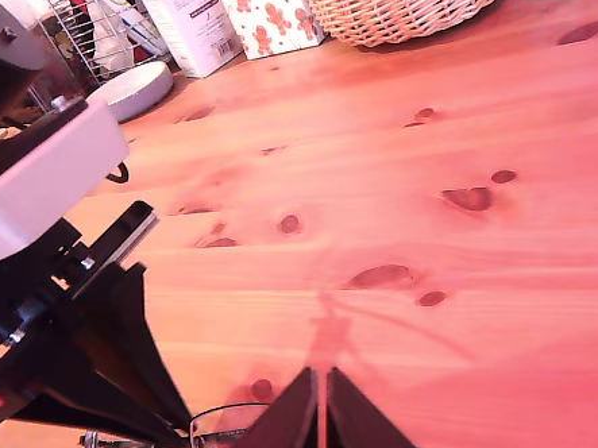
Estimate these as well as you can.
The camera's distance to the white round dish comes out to 80.0 cm.
